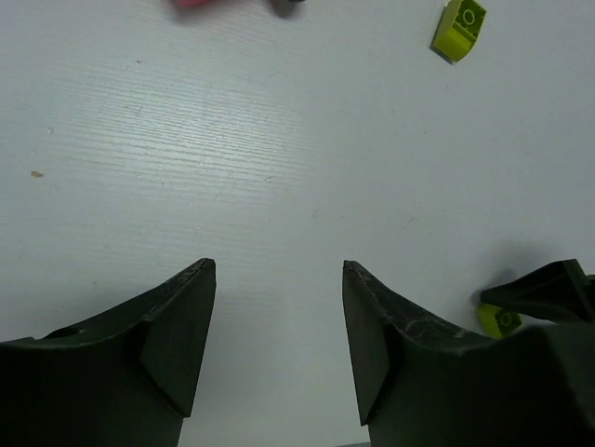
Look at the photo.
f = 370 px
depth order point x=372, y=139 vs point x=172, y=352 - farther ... point x=372, y=139
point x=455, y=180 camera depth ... 36.0cm
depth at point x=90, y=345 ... 6.1cm
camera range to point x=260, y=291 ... 29.1cm
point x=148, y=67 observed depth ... 25.5cm
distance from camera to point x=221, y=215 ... 27.8cm
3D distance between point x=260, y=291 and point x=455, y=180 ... 22.2cm
